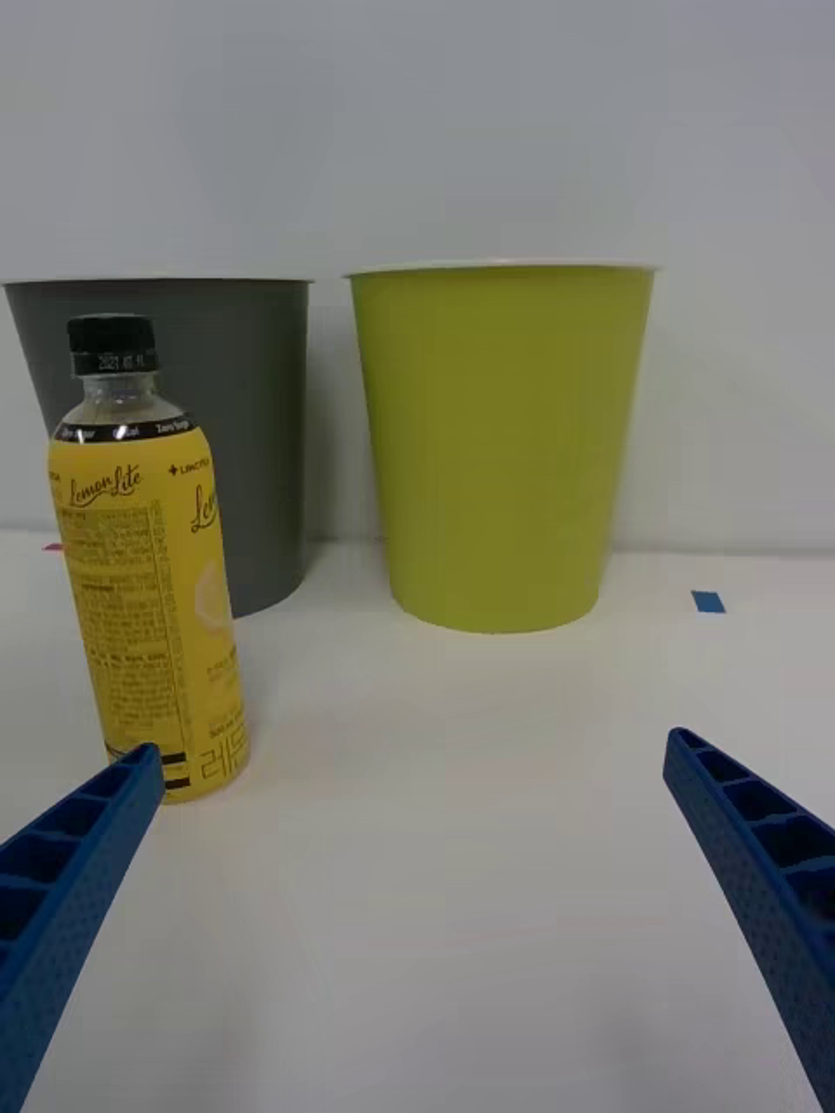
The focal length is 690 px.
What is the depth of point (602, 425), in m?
0.425
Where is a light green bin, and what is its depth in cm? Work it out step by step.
Position in the image: (500, 430)
Endpoints: (501, 263), (501, 630)
Size in the image = 630 - 263 = 367 px
True size: about 22.7 cm
Distance = focal length * true size / size in the image = 690 * 22.7 / 367 = 42.7 cm
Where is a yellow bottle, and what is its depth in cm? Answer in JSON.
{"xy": [131, 493], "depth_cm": 25.2}
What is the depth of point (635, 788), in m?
0.309
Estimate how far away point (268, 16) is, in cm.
49.5
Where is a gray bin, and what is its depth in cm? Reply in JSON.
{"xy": [242, 360], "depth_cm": 42.5}
